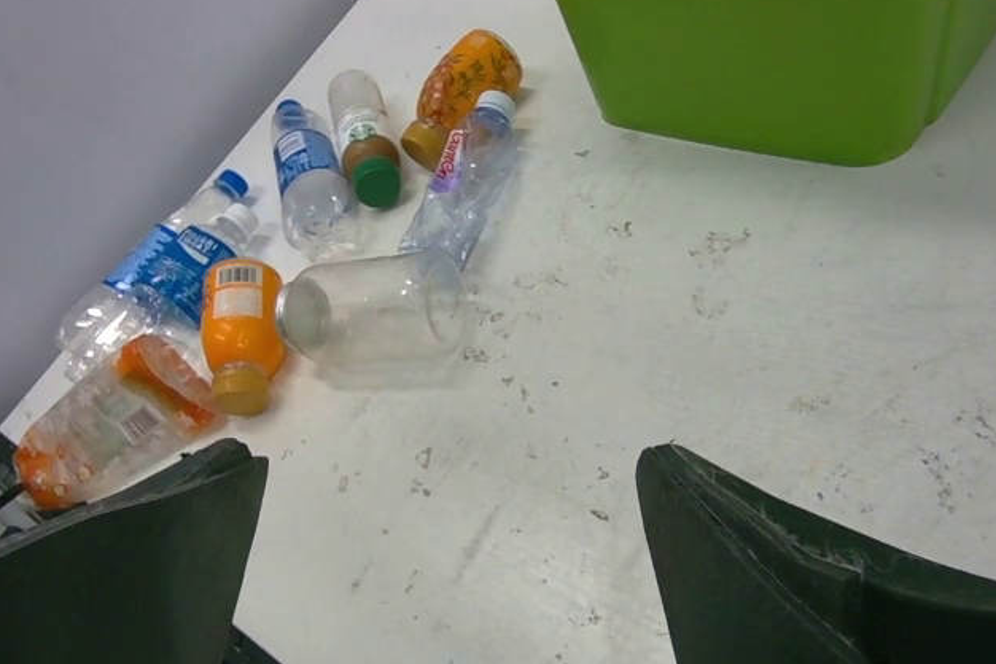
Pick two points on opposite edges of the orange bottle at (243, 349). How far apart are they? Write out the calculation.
Actual size ≈ 12.3 cm
Edges: (237, 258), (248, 414)
Apparent size = √((248 - 237)² + (414 - 258)²) = 156 px
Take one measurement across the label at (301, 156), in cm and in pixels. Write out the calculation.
Actual size ≈ 5.4 cm
Edges: (275, 166), (332, 145)
Apparent size = √((332 - 275)² + (166 - 145)²) = 61 px
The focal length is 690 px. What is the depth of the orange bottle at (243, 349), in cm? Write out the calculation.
Depth = focal length · actual size / apparent size = 690 · 12.3 / 156 = 54.4 cm
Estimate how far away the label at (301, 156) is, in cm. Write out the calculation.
Depth = focal length · actual size / apparent size = 690 · 5.4 / 61 = 61.1 cm
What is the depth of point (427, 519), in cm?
41.4
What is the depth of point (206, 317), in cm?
52.1
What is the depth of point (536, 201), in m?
0.530
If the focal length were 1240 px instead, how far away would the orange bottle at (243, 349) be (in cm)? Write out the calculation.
Depth = focal length · actual size / apparent size = 1240 · 12.3 / 156 = 97.8 cm
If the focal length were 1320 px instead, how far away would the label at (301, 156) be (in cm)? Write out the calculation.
Depth = focal length · actual size / apparent size = 1320 · 5.4 / 61 = 116.9 cm
